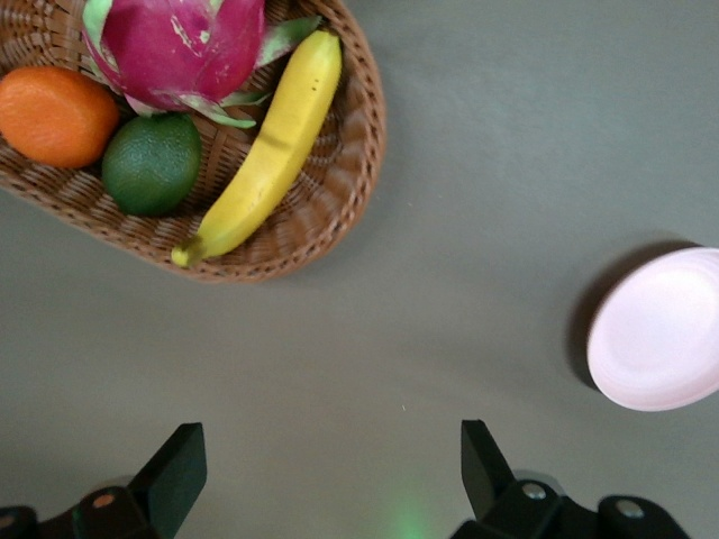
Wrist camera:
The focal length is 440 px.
(1) how far is it the wicker basket at (349, 170) to the point at (590, 427)
Solution: Approx. 43.8 cm.
(2) how far is it the pink plate at (664, 330) to the orange fruit at (54, 115)
Solution: Approx. 59.8 cm.
(3) how far is it the yellow banana at (273, 153) to the point at (680, 148)
Solution: Approx. 37.9 cm.
(4) how far is it the magenta dragon fruit at (181, 46) to the green avocado at (152, 162)
Solution: Approx. 9.5 cm.
(5) how far is it the point at (100, 233) to the point at (562, 72)
Solution: Approx. 40.7 cm.
(6) how far is it the point at (103, 277) to the point at (646, 305)
Solution: Approx. 55.6 cm.
